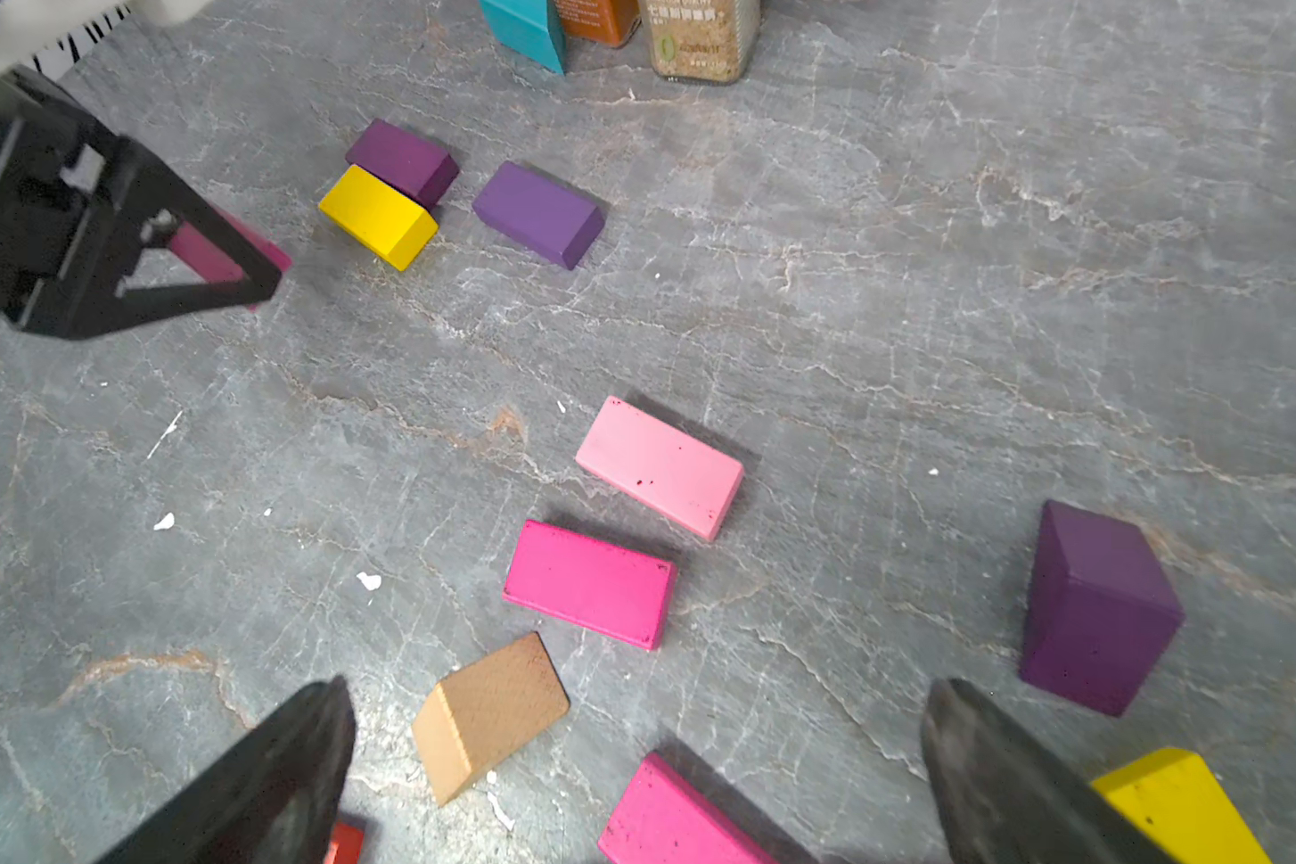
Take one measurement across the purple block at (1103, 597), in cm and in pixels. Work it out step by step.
True span ≈ 5.6 cm
Endpoints: (1073, 700), (1126, 522)
Span in pixels = √((1126 - 1073)² + (700 - 522)²) = 186 px
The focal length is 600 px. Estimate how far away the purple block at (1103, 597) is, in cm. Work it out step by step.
Distance = focal length · true span / span in pixels = 600 · 5.6 / 186 = 18.1 cm
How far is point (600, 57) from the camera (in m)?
0.338
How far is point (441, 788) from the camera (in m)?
0.208
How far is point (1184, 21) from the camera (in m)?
0.269
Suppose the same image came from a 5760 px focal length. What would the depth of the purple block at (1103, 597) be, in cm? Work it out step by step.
Distance = focal length · true span / span in pixels = 5760 · 5.6 / 186 = 173.4 cm
